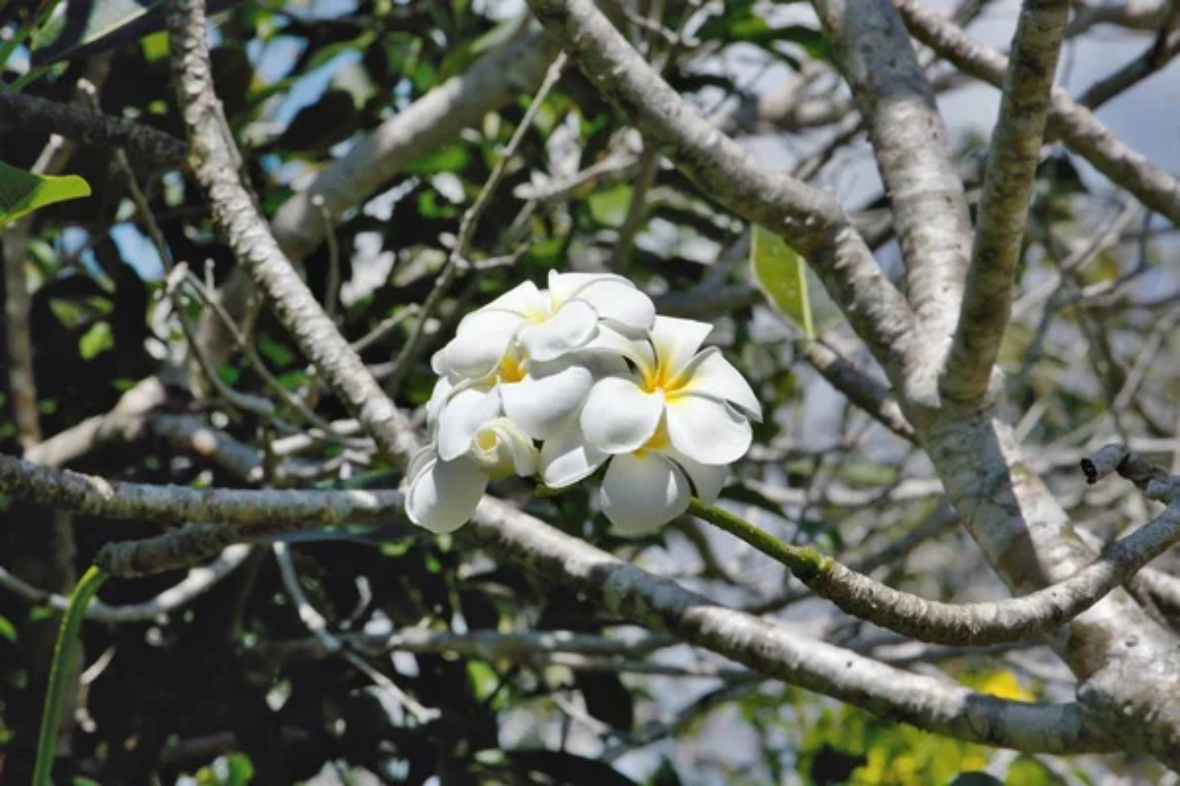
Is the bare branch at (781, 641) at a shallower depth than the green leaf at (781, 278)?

Yes.

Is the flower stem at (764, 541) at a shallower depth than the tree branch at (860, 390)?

Yes.

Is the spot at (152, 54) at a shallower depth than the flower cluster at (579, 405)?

No.

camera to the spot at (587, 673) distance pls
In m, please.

1.767 m.

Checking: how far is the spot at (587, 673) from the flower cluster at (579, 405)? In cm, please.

88.0 cm.

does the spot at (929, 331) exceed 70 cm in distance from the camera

Yes.

